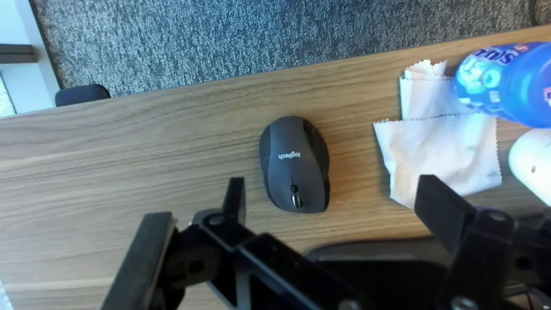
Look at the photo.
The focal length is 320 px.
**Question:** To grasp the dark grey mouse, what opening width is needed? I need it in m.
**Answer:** 0.065

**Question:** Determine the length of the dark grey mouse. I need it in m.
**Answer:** 0.093

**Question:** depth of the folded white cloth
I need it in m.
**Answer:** 0.294

